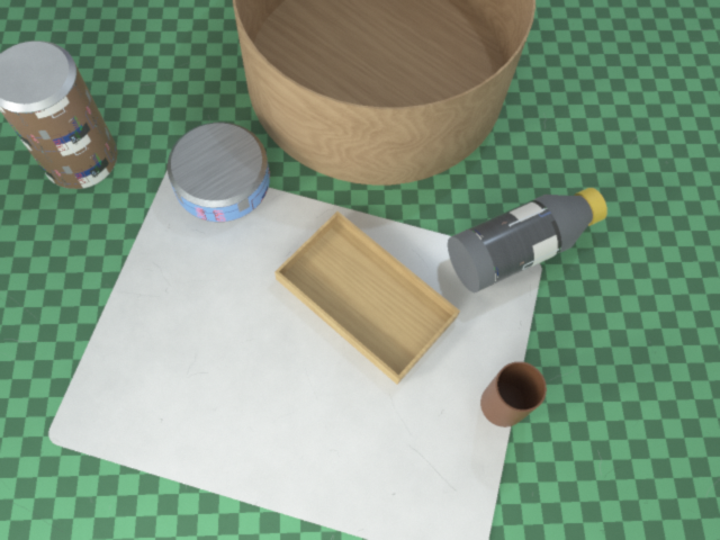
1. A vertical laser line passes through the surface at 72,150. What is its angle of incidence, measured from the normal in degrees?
approx. 90°
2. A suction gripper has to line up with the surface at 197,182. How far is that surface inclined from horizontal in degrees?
approx. 0°
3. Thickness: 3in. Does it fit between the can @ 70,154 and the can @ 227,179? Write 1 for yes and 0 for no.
0
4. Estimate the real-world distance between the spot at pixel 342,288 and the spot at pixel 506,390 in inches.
approx. 6in
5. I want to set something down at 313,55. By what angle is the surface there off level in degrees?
approx. 0°
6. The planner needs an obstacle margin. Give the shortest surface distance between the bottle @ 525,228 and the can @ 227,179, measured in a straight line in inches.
approx. 6in
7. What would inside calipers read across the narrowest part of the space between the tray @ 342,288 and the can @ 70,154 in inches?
approx. 7in
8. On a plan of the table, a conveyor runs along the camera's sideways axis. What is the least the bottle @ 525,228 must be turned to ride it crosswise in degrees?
approx. 59°
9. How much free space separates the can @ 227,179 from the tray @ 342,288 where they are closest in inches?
approx. 2in
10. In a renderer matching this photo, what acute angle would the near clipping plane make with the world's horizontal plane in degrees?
approx. 23°
